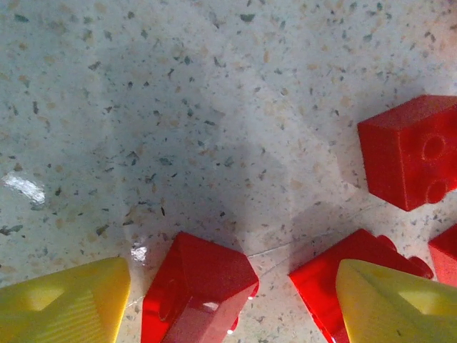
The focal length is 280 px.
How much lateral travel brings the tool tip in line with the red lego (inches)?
0.4 in left
